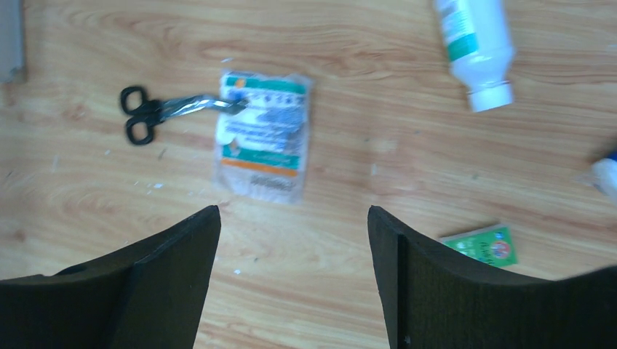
the white bottle at (481,50) forward separation from fingertips along the tool axis: 14.2cm
the white bottle at (481,50) horizontal side vs hand: Right
